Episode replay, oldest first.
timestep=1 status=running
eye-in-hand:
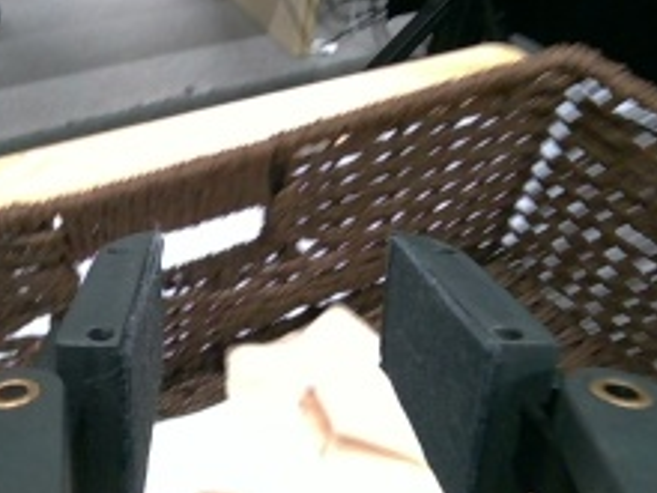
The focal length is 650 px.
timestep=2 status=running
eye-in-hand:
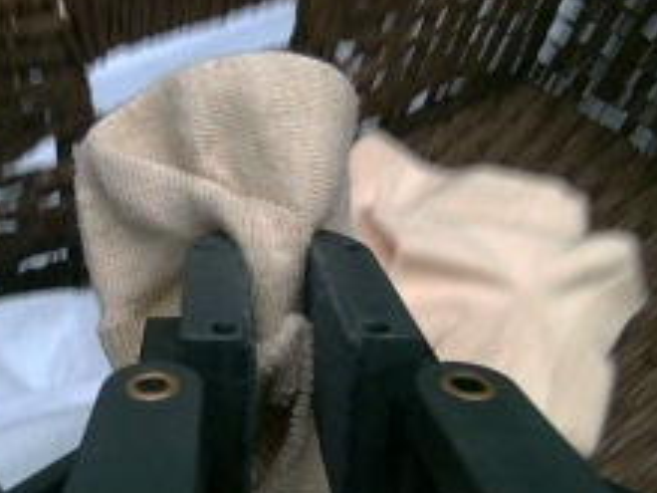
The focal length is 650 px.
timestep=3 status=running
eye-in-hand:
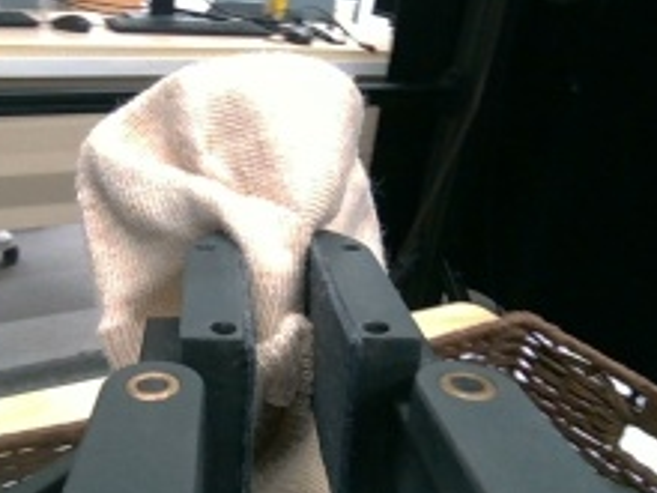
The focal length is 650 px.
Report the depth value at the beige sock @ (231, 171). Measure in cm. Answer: 11.5 cm
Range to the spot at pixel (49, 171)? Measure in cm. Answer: 138.6 cm
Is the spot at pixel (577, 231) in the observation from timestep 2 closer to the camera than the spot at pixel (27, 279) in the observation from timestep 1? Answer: no
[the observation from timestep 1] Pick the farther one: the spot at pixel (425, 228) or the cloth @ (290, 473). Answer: the spot at pixel (425, 228)
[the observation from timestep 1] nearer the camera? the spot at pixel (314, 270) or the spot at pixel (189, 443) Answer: the spot at pixel (189, 443)
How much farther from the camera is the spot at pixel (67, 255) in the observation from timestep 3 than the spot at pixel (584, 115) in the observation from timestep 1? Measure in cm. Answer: 166.6 cm
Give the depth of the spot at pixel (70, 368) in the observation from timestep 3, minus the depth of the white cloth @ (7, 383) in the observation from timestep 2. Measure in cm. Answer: 127.4 cm
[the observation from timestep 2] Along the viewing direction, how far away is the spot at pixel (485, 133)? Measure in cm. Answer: 30.4 cm
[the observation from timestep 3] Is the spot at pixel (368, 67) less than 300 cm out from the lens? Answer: yes
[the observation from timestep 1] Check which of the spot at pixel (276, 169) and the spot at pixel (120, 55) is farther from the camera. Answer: the spot at pixel (120, 55)
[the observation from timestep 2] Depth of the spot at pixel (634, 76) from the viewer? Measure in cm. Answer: 30.1 cm
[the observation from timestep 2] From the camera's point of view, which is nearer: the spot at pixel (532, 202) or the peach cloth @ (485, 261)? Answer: the peach cloth @ (485, 261)
